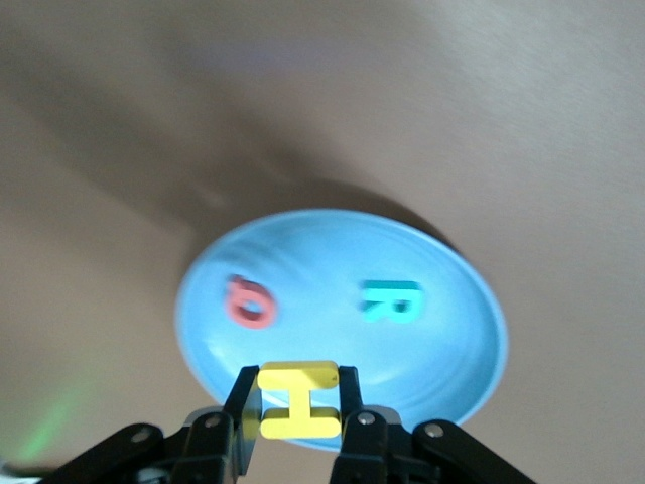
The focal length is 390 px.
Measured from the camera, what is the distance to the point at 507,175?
192mm

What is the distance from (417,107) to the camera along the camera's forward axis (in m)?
0.18

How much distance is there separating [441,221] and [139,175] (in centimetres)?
16.9

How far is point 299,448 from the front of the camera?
0.33m

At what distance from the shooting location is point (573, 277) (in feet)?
0.71

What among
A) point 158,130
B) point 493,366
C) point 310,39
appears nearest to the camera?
point 310,39

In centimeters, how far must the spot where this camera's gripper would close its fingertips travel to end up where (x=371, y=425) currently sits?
5.7

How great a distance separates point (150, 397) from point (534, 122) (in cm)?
33.6

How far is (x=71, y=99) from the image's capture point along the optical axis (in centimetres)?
20.1

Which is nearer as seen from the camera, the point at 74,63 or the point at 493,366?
the point at 74,63

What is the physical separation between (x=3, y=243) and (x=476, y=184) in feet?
0.98

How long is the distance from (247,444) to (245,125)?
144 millimetres

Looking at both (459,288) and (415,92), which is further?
(459,288)

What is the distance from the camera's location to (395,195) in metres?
0.20

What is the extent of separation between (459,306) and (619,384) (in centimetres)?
12.5

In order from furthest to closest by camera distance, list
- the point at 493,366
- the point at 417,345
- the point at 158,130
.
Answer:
the point at 417,345 → the point at 493,366 → the point at 158,130

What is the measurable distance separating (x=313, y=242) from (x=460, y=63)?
11.4 centimetres

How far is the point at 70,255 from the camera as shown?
10.03 inches

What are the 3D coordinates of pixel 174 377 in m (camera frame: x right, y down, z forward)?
(-0.118, 0.105, 0.305)

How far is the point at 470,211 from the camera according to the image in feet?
0.67

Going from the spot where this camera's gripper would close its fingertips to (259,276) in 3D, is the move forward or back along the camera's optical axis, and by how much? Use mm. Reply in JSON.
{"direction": "forward", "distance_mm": 74}

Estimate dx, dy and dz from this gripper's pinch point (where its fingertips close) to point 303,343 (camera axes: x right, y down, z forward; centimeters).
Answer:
(-0.3, 0.7, 9.8)

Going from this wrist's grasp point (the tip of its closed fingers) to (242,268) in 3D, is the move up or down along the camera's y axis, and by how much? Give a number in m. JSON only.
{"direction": "up", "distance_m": 0.045}

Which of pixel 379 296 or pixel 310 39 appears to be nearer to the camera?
pixel 310 39

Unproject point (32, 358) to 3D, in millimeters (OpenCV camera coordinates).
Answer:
(-239, 94, 316)

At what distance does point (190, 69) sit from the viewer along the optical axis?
0.610 feet

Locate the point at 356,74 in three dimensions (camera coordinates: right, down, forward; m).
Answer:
(0.014, -0.078, 0.178)
